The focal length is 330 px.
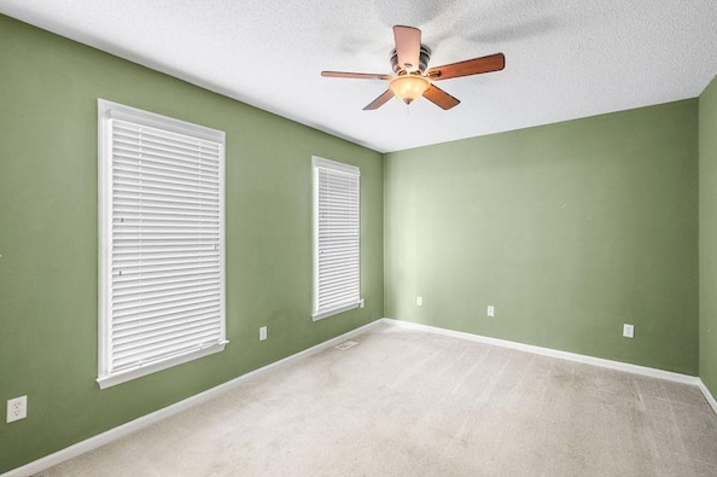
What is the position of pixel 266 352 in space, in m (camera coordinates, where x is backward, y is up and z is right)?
(-3.35, -1.15, -0.93)

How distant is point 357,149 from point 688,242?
3697mm

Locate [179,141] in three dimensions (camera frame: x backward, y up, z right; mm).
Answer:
(-2666, 764, -1420)

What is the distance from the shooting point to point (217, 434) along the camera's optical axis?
2341 mm

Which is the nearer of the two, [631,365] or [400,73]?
[400,73]

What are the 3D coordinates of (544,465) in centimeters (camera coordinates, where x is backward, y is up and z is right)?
(-199, -138, 113)

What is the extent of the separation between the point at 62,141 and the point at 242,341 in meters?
2.02

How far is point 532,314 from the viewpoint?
388cm

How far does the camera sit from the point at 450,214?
4514 millimetres

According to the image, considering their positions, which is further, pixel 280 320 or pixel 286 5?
pixel 280 320

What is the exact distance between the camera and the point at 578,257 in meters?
3.60

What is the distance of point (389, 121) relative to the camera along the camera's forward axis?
3.68 meters

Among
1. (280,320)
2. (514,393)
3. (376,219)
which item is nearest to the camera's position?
(514,393)

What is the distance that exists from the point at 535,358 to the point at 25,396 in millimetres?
4323

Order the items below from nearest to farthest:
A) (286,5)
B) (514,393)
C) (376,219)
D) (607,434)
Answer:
(286,5) → (607,434) → (514,393) → (376,219)

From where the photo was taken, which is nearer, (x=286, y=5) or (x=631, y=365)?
(x=286, y=5)

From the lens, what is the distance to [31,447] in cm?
196

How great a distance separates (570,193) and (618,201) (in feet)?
1.44

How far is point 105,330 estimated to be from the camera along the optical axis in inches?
88.9

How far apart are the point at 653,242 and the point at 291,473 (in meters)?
3.76

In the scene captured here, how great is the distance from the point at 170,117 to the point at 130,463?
2405 millimetres

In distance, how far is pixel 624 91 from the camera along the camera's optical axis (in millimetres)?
2880

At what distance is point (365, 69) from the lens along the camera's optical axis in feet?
8.29
